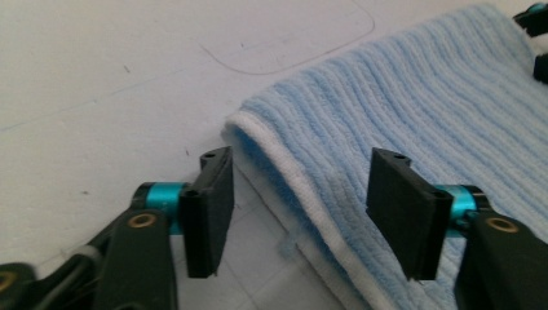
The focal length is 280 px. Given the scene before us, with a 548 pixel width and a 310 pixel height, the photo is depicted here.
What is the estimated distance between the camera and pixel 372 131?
12.5cm

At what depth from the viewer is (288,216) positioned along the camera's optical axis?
110 millimetres

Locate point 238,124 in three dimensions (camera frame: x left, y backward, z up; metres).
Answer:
(0.012, -0.095, 0.010)

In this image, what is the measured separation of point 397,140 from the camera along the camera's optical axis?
12.7 centimetres

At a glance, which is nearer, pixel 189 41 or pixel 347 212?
pixel 347 212

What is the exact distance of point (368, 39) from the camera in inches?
8.08

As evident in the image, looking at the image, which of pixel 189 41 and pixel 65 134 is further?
pixel 189 41

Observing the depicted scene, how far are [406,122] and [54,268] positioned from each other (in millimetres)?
151

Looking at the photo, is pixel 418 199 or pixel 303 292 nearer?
pixel 418 199

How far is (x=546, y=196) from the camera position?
0.138 meters

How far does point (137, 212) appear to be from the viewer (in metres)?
0.067

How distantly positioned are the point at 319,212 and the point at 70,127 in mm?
103

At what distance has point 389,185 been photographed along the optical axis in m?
0.083

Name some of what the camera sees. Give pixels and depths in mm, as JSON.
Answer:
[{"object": "white-hemmed towel", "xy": [402, 109], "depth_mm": 143}]

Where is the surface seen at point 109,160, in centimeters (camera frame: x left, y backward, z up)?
(6.3, -10.7, -0.3)

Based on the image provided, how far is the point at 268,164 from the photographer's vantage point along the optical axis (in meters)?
0.098

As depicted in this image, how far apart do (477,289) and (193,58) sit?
14.9 centimetres

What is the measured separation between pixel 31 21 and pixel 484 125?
0.249m
